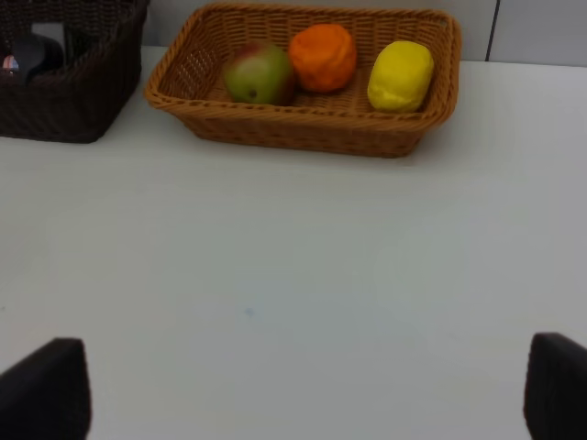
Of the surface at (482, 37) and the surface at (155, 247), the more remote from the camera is the surface at (482, 37).
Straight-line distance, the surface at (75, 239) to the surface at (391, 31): 39.5 centimeters.
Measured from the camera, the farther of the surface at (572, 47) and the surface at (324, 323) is the surface at (572, 47).
